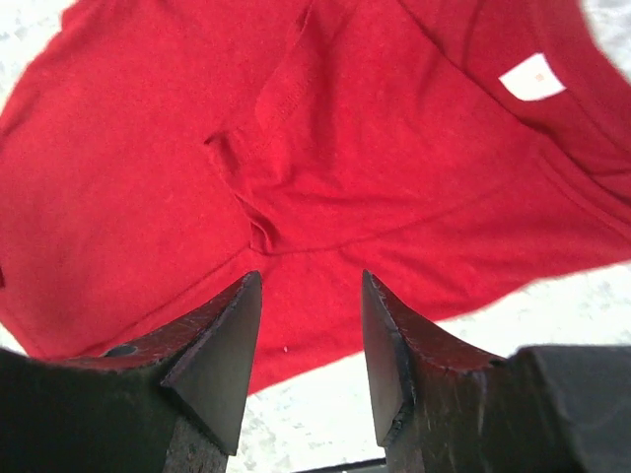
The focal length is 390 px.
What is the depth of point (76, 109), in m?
0.335
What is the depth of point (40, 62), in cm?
32.7
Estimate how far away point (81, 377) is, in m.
0.043
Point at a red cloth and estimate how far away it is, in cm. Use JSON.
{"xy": [191, 143], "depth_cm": 31.3}
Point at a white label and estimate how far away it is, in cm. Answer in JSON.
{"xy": [530, 81], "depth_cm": 22.5}
